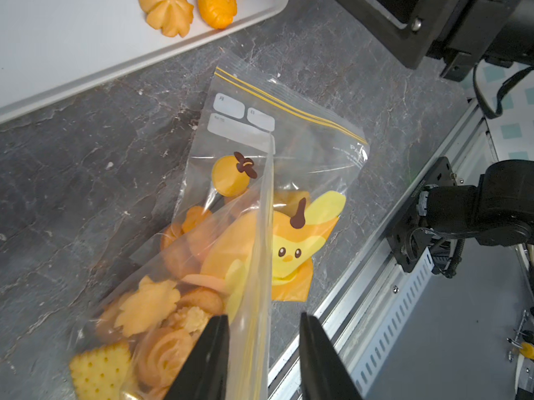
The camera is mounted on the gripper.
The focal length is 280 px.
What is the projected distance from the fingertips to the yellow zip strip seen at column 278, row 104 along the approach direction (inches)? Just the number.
8.3
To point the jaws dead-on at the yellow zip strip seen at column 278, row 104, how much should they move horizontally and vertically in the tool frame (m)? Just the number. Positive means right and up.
[+0.017, +0.025]
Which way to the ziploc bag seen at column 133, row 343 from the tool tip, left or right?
left
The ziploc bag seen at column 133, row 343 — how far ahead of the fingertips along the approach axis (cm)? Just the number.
4.7
